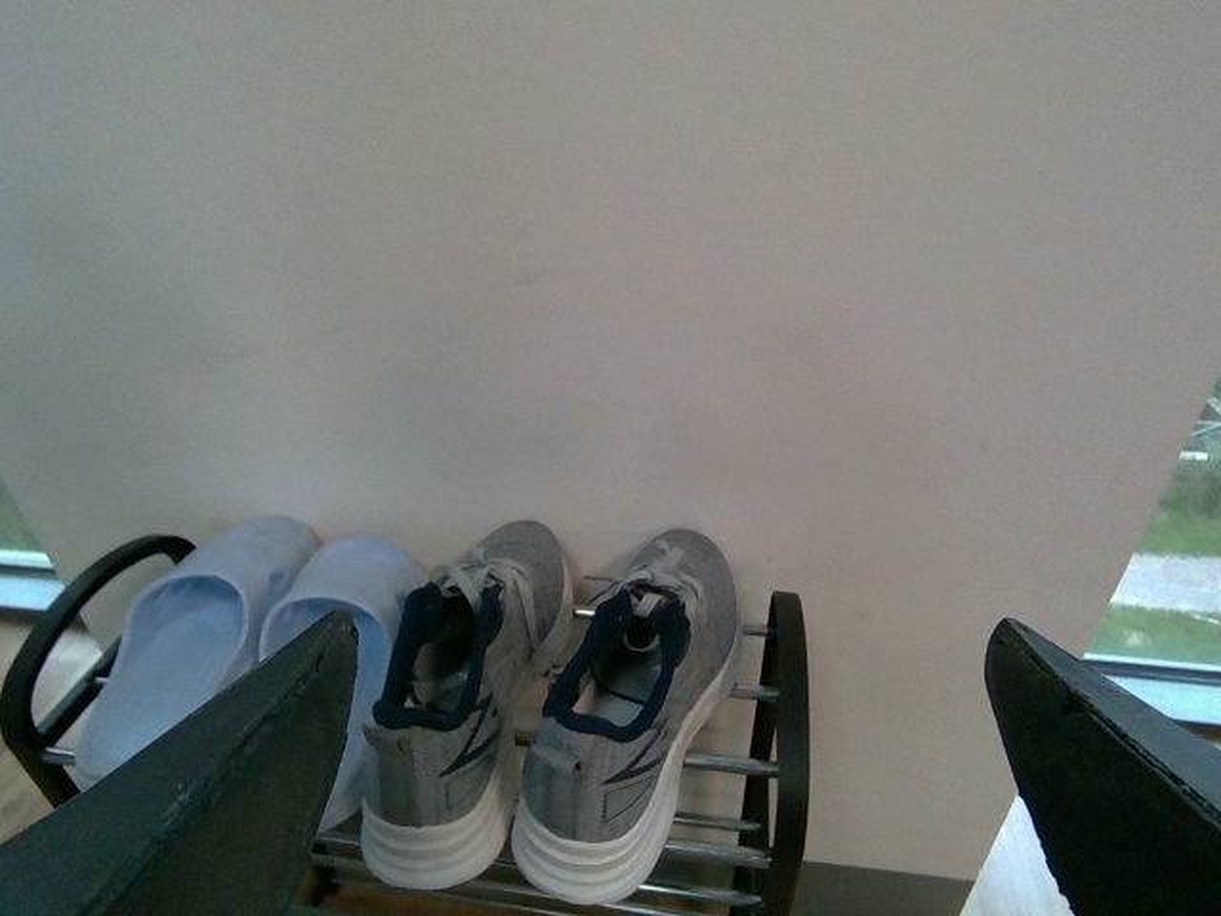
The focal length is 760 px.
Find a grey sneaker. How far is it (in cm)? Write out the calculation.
Pixel: (624, 710)
Edges: (553, 682), (690, 741)
Size in the image = sqrt((690 - 553)^2 + (741 - 682)^2) = 149 px
Physical size: about 8.5 cm
Distance = focal length * physical size / size in the image = 760 * 8.5 / 149 = 43.4 cm
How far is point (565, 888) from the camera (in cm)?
39.7
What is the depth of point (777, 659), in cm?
51.1
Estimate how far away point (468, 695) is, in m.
0.405
